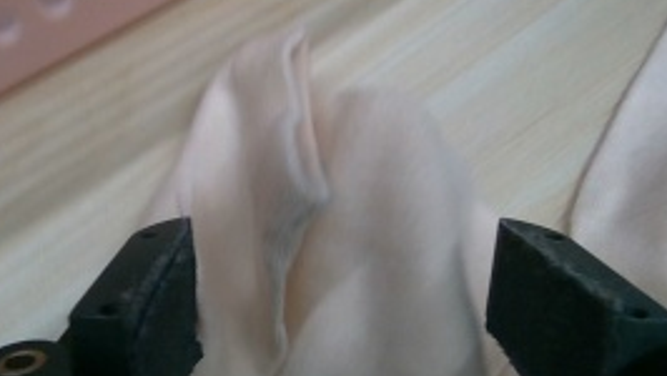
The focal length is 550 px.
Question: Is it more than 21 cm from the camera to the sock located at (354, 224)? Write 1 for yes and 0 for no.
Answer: 0

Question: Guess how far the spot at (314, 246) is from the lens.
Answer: 11.8 cm

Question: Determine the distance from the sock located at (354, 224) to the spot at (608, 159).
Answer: 7.6 cm

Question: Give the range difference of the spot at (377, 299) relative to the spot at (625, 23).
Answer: -6.5 cm

